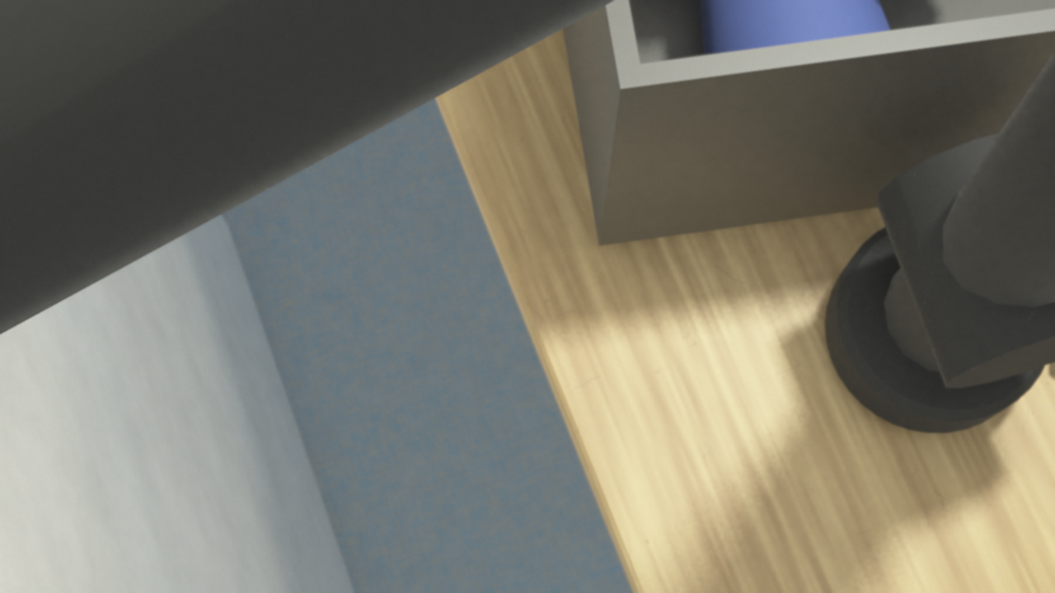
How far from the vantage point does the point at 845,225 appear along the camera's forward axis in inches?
25.61

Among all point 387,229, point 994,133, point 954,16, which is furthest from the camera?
point 387,229

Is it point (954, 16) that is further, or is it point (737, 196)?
point (954, 16)

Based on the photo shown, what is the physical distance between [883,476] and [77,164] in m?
0.497

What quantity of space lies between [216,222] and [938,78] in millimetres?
1099

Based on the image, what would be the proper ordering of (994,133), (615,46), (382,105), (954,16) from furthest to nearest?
1. (954,16)
2. (994,133)
3. (615,46)
4. (382,105)

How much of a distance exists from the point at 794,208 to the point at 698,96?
0.152 m

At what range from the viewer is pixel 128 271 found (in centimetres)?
84.8

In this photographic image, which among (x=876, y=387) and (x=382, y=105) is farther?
(x=876, y=387)

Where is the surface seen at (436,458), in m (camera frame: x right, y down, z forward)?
(-0.100, 0.178, 1.549)

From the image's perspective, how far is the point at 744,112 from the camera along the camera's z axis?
51.9 cm

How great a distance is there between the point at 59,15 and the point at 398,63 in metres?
0.041

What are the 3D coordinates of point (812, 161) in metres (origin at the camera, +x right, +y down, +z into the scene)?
(0.117, -0.056, 0.579)

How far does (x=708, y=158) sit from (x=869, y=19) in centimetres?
9.9

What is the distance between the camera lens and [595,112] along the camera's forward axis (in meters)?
0.578

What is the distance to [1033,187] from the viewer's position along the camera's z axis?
0.412 m

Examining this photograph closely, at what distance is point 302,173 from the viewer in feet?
5.397

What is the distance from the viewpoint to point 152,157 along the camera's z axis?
0.178 m

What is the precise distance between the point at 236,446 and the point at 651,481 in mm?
489

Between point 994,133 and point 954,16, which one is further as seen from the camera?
point 954,16

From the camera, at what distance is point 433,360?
1.580m

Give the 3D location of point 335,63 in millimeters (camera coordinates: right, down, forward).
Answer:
(-23, -28, 169)

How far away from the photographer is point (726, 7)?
23.75 inches
